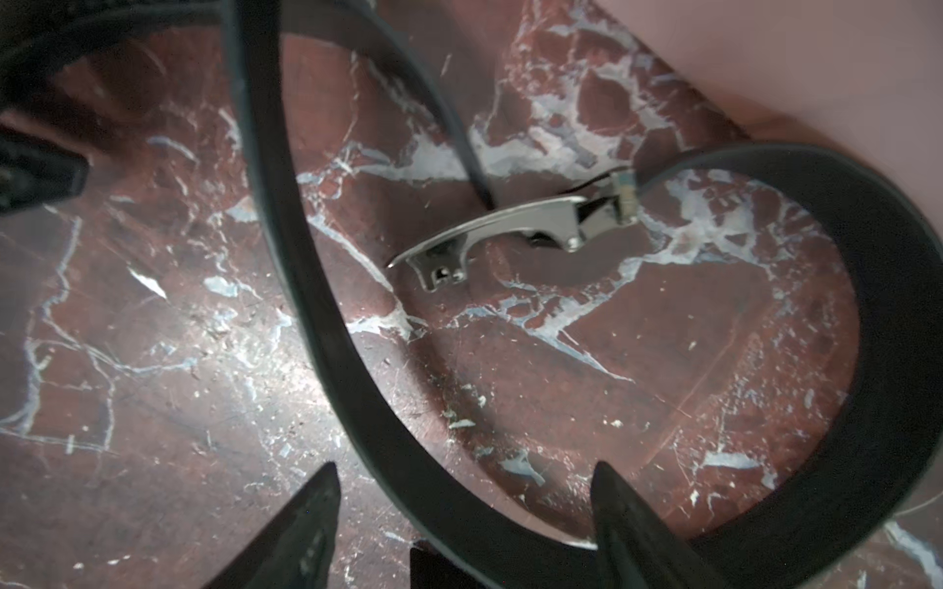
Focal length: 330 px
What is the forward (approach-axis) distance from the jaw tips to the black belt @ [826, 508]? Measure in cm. 4.2
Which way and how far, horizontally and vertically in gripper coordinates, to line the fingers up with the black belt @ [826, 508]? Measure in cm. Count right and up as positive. (+18.2, -7.8)
